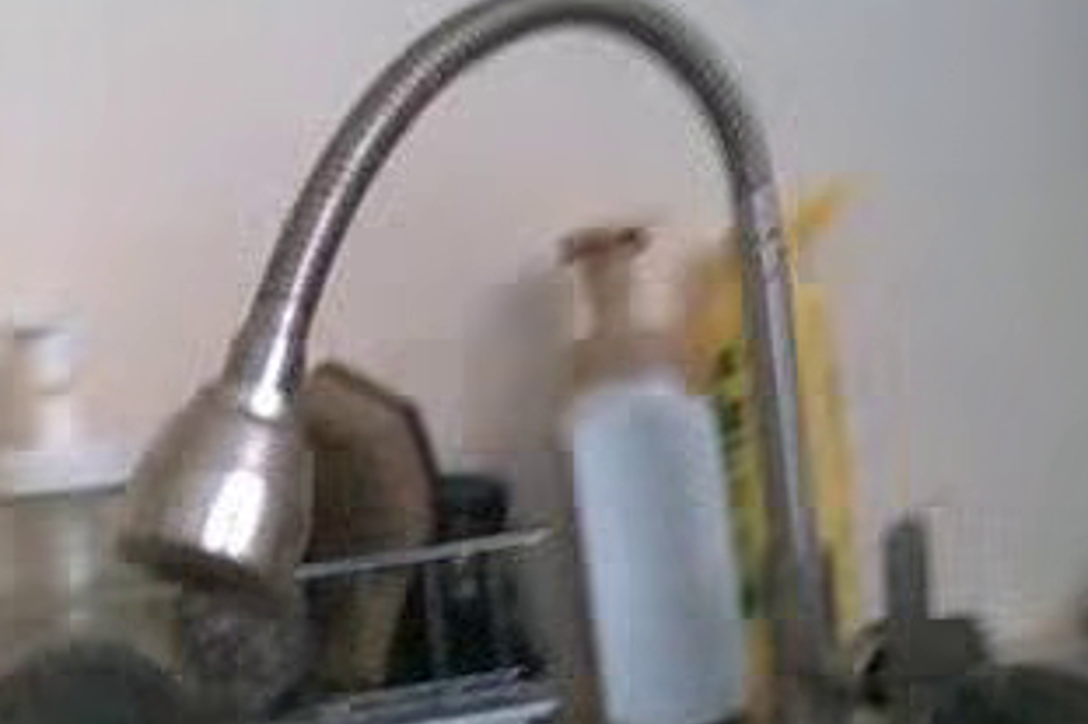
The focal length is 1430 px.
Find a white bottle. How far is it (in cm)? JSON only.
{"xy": [638, 431], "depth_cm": 53.8}
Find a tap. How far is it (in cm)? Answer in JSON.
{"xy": [225, 477], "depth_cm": 31.0}
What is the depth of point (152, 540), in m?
0.308
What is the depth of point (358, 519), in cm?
50.6
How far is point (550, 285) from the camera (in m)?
0.590
